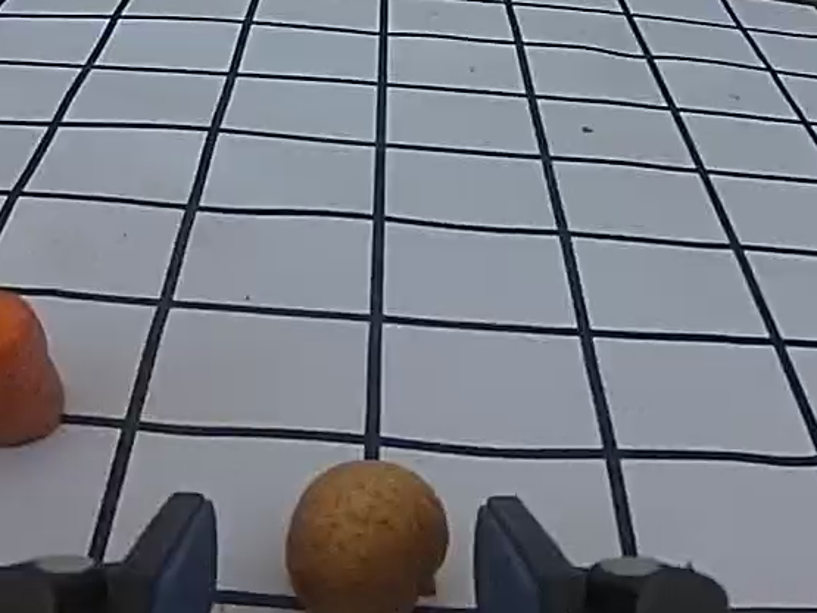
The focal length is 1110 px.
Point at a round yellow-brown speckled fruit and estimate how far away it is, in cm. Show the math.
Location: (370, 525)
Edges: (286, 548), (446, 548)
Size in pixels = 446 − 286 = 160 px
Real size ≈ 2.5 cm
Distance from the camera = focal length × real size ÷ size in pixels = 1110 × 2.5 ÷ 160 = 17.3 cm
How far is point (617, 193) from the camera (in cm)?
29.8
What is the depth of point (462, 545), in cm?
19.2
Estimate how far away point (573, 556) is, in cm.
19.2
